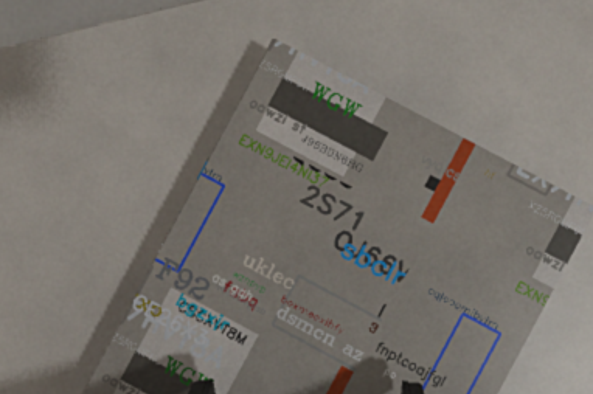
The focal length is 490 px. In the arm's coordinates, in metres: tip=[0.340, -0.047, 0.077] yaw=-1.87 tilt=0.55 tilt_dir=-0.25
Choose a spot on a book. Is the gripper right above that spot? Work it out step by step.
Book: pixel (312, 345)
Spot straight below the gripper: (312, 380)
Offset right in the image ≈ 0.001 m
Offset up in the image ≈ 0.012 m
Image right, in the arm's axes = (cos(yaw), sin(yaw)) = (cos(-1.87), sin(-1.87)) = (-0.295, -0.956)
Image up, in the arm's axes = (-sin(yaw), cos(yaw)) = (0.956, -0.295)
Move = offset right × image right + offset up × image up = 0.001 × (-0.295, -0.956) + 0.012 × (0.956, -0.295) = (0.011, -0.004) m
New position = tip + move = (0.340, -0.047) + (0.011, -0.004) = (0.351, -0.051) m
Distance to move = √(0.011² + (-0.004)²) = 0.012 m
Lined up (within 0.02 m)? 0.012 < 0.02, so yes
